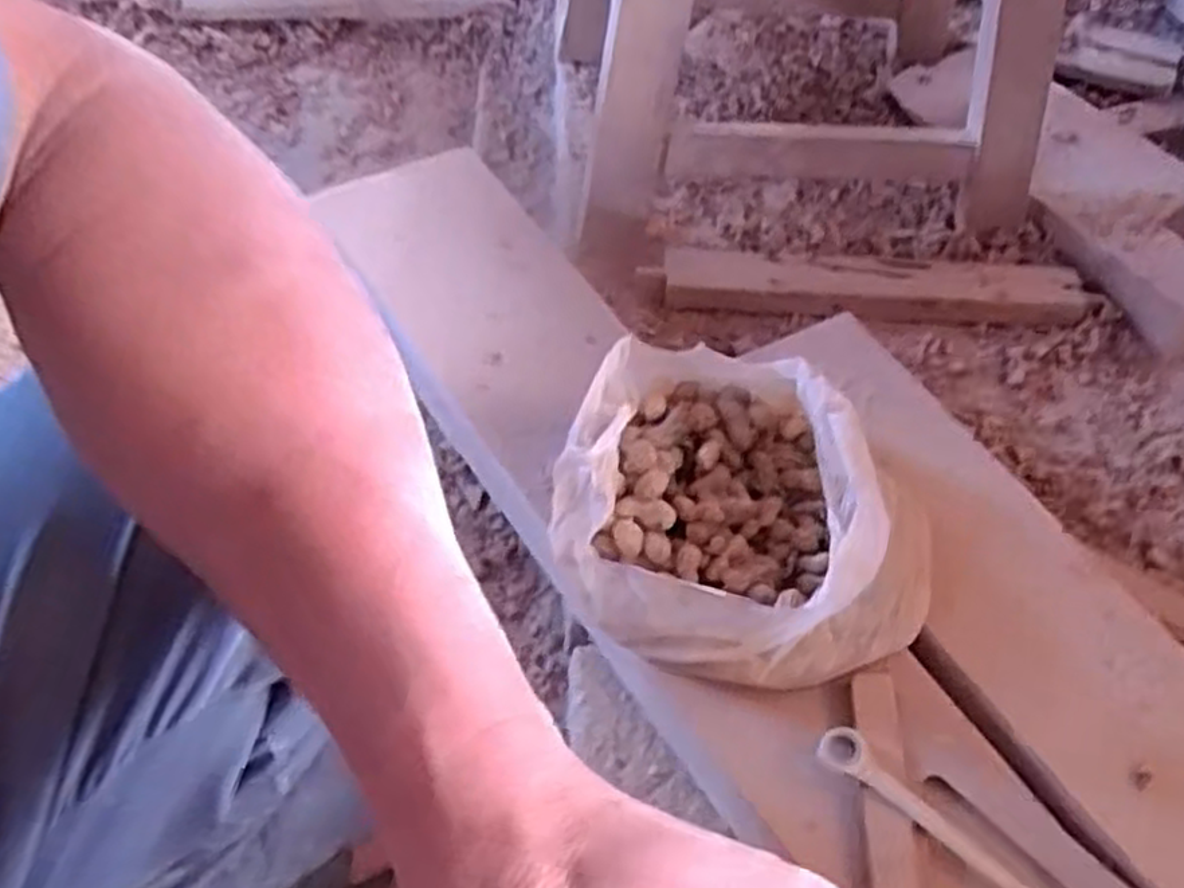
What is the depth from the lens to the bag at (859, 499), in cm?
63.3
